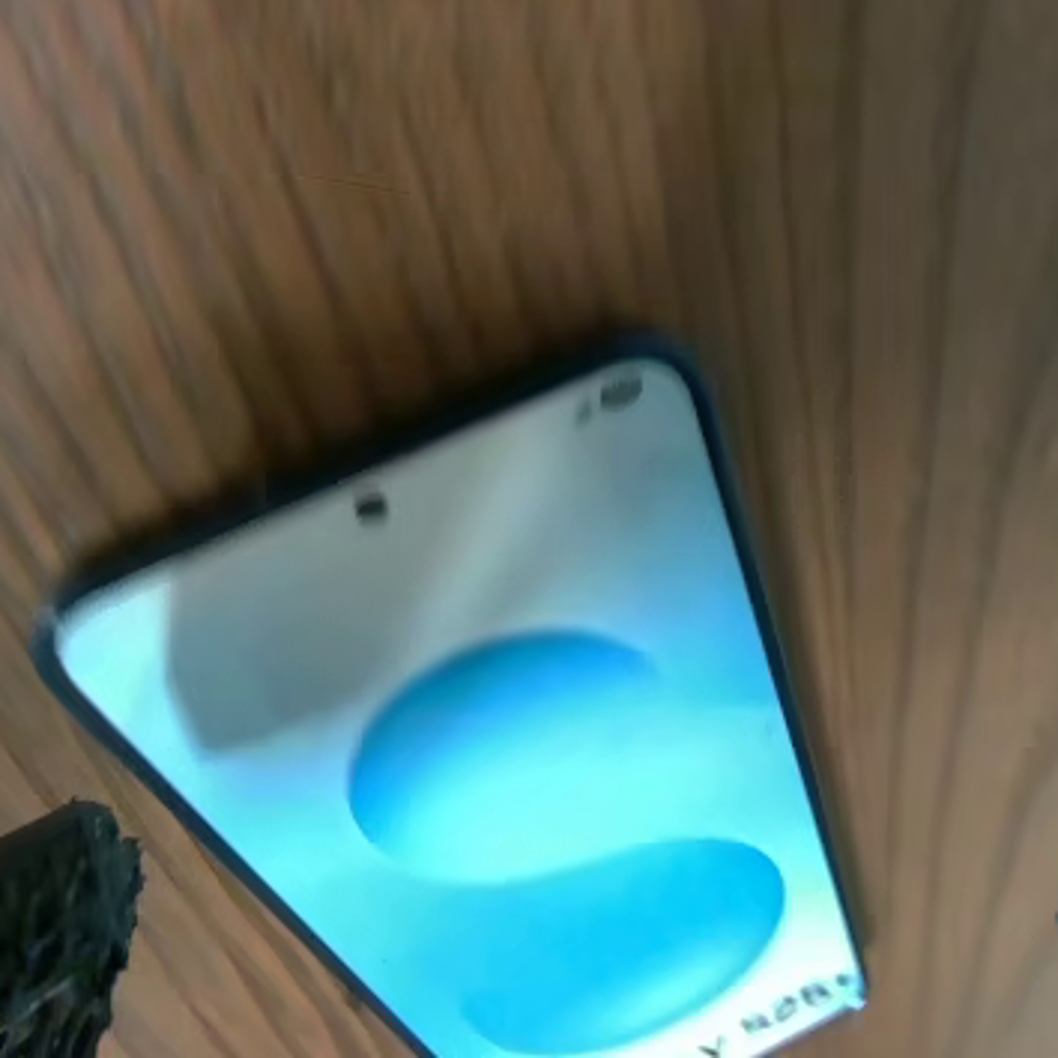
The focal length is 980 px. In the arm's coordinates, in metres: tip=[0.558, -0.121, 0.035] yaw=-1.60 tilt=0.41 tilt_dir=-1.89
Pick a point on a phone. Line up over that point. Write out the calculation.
Phone: at (425, 673)
Going straight down, the gripper lands at: (515, 693)
Error right in the image ≈ -0.010 m
Error up in the image ≈ 0.006 m
Image right, in the arm's axes = (cos(yaw), sin(yaw)) = (cos(-1.60), sin(-1.60)) = (-0.029, -1.000)
Image up, in the arm's axes = (-sin(yaw), cos(yaw)) = (1.000, -0.029)
Move = error right · image right + error up · image up = -0.010 · (-0.029, -1.000) + 0.006 · (1.000, -0.029) = (0.006, 0.010) m
Target = tip + move = (0.558, -0.121) + (0.006, 0.010) = (0.564, -0.111) m
Length of the move = √(0.006² + 0.010²) = 0.012 m
Lined up already (within 0.02 m)? 0.012 < 0.02, so yes
